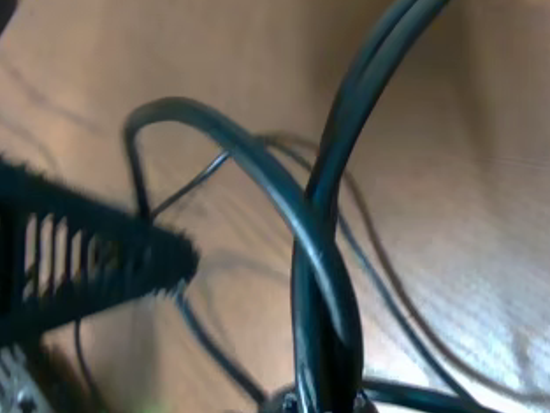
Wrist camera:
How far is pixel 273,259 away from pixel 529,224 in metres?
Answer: 0.154 m
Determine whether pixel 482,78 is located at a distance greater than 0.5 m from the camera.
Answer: no
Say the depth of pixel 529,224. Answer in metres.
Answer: 0.247 m
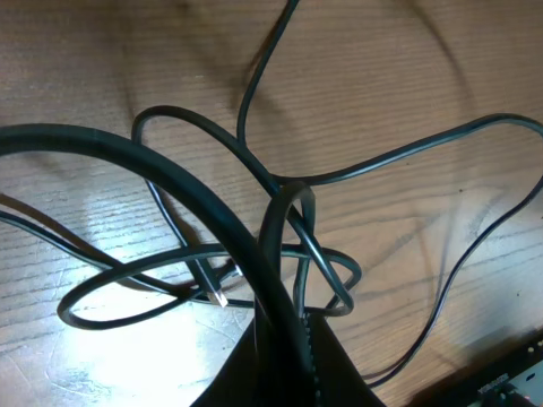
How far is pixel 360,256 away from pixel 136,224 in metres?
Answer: 0.167 m
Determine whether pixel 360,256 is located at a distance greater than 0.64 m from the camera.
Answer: no
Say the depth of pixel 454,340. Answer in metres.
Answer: 0.367 m
